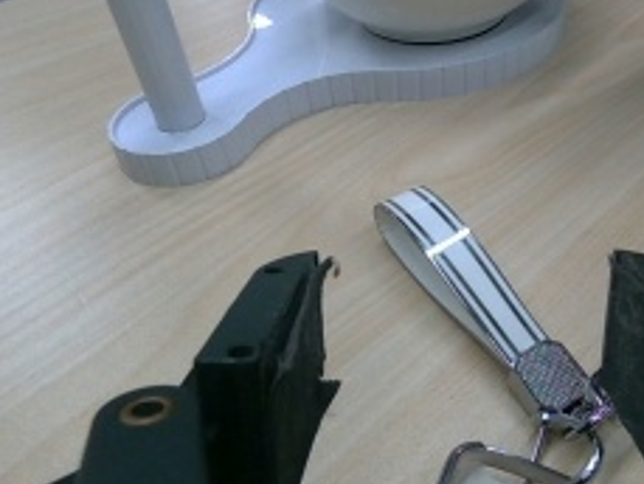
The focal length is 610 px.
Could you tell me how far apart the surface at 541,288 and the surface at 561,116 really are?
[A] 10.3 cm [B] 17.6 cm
A
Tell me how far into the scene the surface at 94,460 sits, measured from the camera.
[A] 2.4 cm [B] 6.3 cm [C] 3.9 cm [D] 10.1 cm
B
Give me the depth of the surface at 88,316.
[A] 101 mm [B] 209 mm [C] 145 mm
B
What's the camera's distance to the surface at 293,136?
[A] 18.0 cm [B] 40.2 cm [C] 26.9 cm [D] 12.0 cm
C
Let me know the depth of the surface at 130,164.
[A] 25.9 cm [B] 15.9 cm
A
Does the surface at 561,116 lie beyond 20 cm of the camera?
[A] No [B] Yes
B
